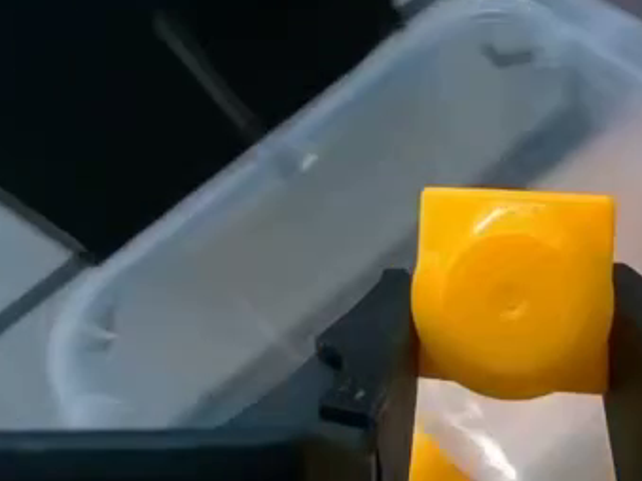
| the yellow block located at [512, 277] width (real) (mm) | 29 |
